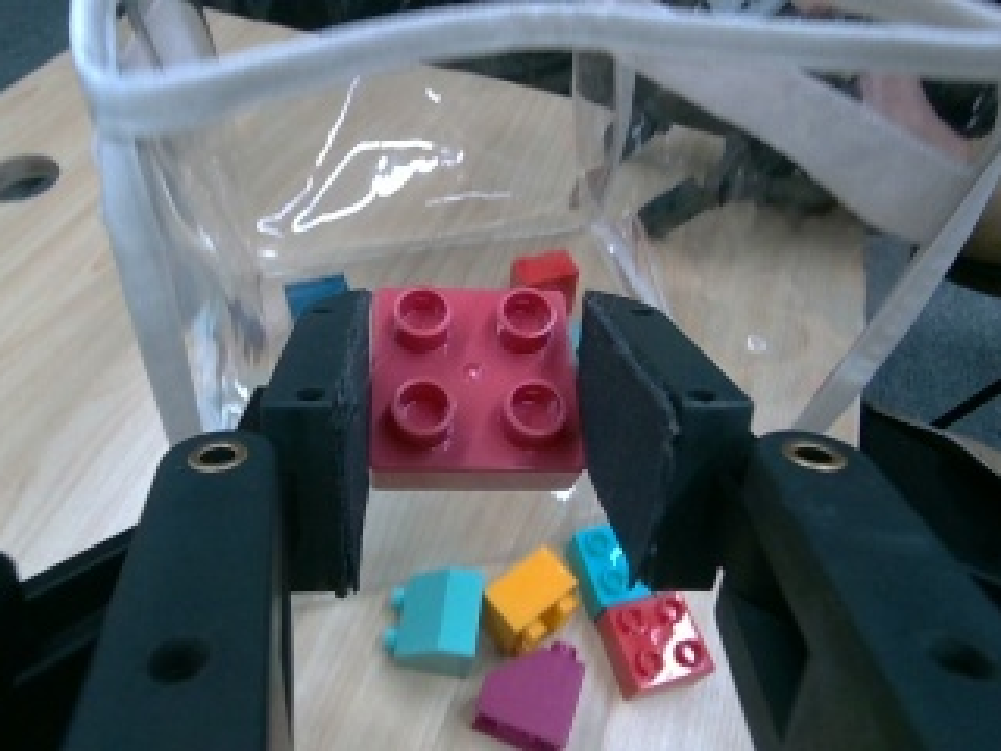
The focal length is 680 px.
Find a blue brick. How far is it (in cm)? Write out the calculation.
Pixel: (599, 561)
Edge pixels: (586, 529), (618, 603)
Apparent size = sqrt((618 - 586)**2 + (603 - 529)**2) = 81 px
Actual size ~ 3.1 cm
Depth = focal length * actual size / apparent size = 680 * 3.1 / 81 = 26.0 cm
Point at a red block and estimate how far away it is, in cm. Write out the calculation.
Pixel: (658, 652)
Edge pixels: (611, 657), (697, 628)
Apparent size = sqrt((697 - 611)**2 + (657 - 628)**2) = 91 px
Actual size ~ 3.4 cm
Depth = focal length * actual size / apparent size = 680 * 3.4 / 91 = 25.4 cm
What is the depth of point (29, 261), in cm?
39.2
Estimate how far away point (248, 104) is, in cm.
13.4
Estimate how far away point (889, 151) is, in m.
0.201
